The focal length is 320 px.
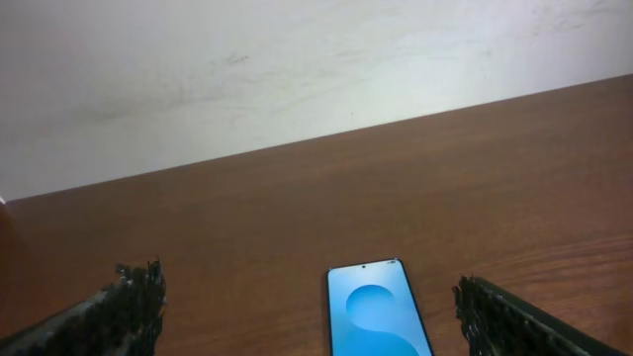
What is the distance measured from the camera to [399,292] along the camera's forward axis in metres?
0.291

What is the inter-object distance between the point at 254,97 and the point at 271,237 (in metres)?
0.294

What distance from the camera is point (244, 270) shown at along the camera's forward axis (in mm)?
353

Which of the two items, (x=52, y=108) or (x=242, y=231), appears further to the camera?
(x=52, y=108)

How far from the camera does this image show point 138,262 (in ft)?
1.303

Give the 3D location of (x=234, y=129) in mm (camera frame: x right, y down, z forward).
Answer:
(-154, -94, 605)

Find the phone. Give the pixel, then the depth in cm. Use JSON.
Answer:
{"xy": [376, 318], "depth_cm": 27.3}

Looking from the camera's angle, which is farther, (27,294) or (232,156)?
(232,156)

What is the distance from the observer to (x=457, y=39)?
22.62 inches

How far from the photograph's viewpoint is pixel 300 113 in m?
0.606

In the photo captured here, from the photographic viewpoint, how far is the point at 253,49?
54.3cm

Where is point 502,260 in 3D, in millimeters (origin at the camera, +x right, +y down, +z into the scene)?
(178, 78, 305)

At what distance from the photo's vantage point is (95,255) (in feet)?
1.397

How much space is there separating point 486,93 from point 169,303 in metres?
0.645

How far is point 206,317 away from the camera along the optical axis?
12.08 inches

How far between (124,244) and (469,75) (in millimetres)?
648

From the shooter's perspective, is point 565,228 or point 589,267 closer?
point 589,267

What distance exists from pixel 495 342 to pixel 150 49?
59.9 centimetres
